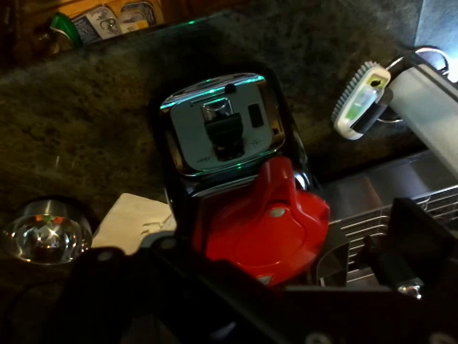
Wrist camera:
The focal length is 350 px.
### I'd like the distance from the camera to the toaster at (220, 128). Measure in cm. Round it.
34 cm

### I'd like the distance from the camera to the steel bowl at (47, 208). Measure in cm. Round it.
51 cm

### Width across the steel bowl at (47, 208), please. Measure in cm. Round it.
12 cm

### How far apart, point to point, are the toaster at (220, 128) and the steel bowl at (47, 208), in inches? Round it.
13 in

